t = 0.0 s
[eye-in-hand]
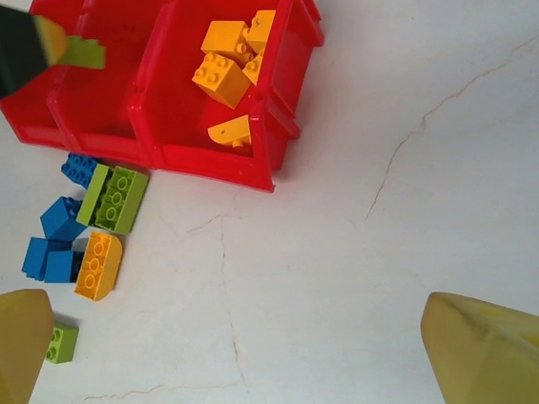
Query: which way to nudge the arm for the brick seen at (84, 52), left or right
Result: left
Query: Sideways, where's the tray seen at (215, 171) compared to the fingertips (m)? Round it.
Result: left by 0.02
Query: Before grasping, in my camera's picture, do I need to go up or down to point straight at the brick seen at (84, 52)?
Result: up
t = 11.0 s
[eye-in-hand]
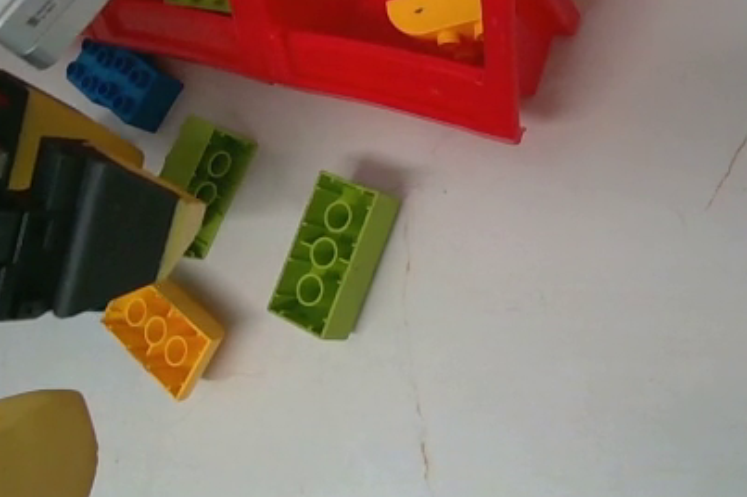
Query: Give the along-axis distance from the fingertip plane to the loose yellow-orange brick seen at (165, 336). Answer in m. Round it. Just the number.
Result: 0.19
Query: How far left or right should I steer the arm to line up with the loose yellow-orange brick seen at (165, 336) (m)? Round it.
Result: left by 0.13
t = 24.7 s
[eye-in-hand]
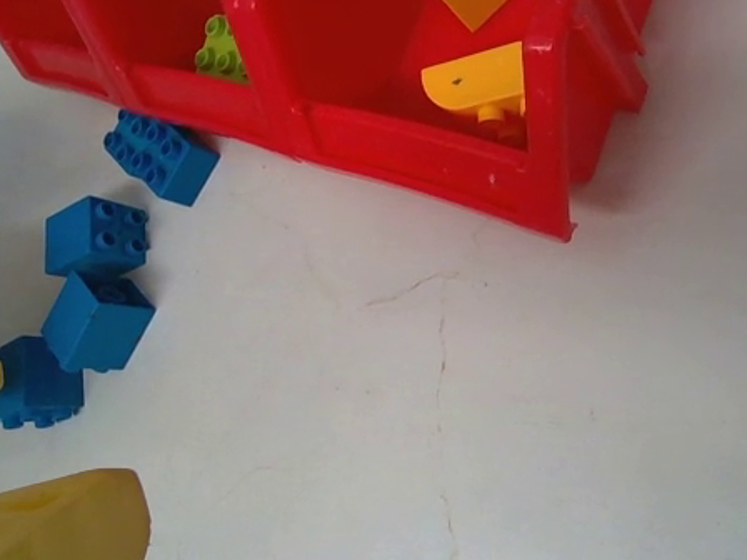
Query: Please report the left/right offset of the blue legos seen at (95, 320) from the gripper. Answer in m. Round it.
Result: left by 0.18
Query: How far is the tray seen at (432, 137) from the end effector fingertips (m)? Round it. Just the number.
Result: 0.14
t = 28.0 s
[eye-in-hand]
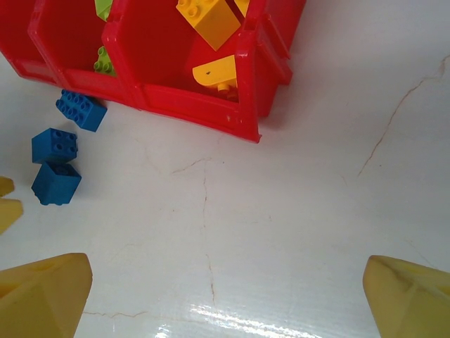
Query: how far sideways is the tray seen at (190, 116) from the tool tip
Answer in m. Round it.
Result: left by 0.03
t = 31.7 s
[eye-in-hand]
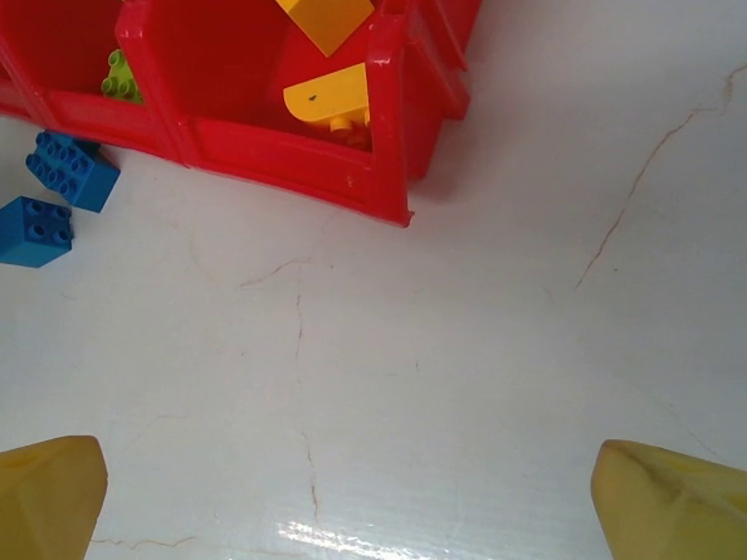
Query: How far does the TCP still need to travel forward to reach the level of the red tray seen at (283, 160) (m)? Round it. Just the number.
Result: 0.14
